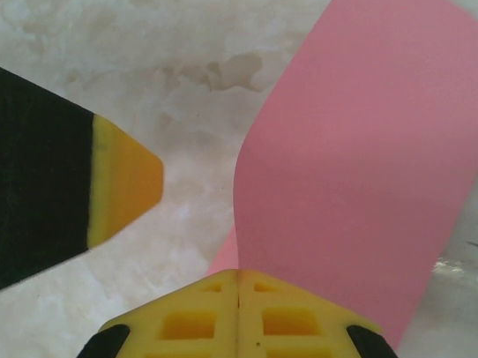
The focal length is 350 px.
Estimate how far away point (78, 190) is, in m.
0.078
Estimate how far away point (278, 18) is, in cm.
22.3
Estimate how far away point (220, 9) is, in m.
0.242
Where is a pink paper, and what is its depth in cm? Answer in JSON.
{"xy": [366, 145], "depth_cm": 18.4}
